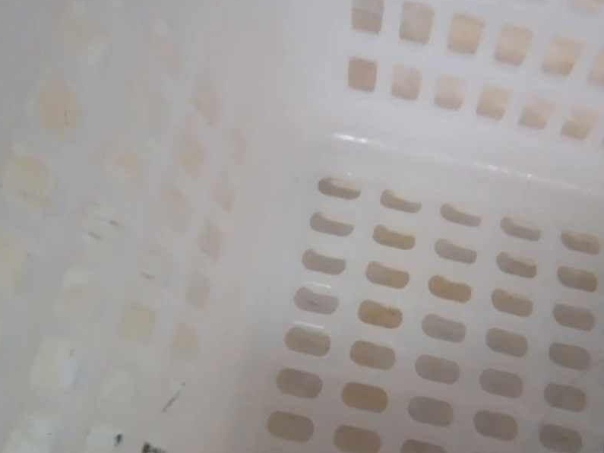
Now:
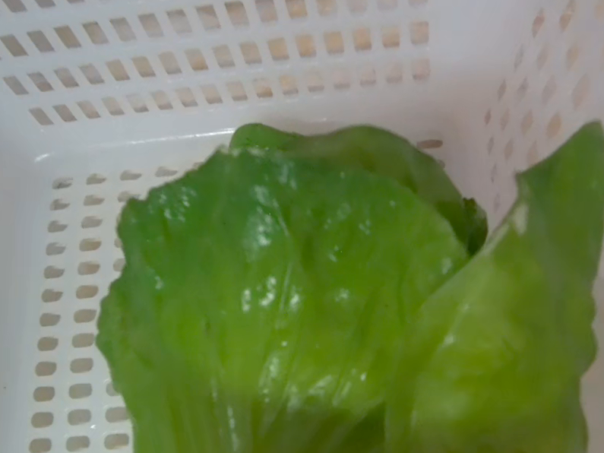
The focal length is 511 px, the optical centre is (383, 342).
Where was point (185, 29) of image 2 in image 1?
out of view
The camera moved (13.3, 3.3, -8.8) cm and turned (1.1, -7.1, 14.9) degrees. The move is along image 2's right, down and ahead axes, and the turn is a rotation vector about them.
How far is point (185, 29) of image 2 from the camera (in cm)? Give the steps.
Match in image 1: out of view, so can't triangulate
Depth by eye ≈ 17.9 cm
